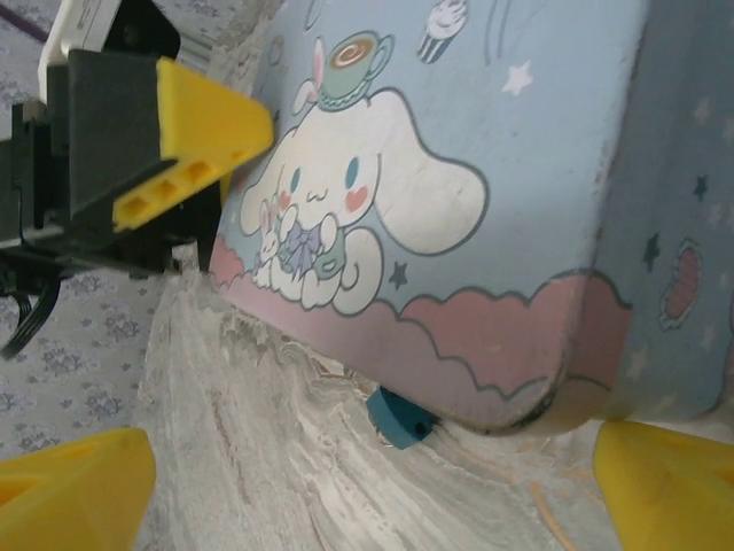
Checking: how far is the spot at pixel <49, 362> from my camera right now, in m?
0.621
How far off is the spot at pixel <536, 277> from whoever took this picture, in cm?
6.5
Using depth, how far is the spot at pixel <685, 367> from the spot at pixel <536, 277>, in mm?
43
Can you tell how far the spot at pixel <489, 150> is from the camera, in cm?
7.7
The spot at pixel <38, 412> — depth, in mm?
611
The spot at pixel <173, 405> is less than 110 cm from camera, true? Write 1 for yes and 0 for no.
1
